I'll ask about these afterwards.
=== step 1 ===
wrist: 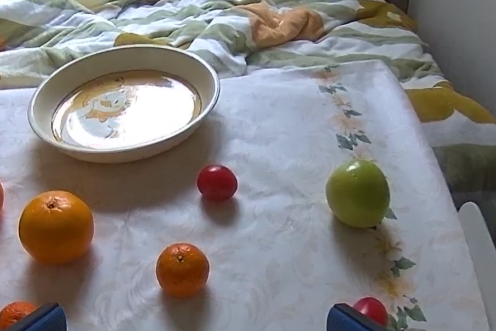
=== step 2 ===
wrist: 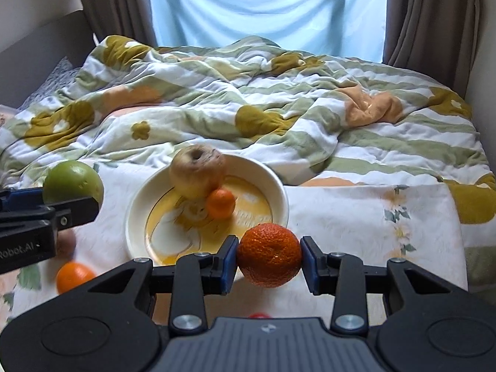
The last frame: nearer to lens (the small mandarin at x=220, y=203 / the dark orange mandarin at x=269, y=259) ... The dark orange mandarin
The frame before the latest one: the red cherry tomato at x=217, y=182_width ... 3 cm
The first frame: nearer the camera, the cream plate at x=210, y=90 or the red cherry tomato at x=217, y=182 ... The red cherry tomato
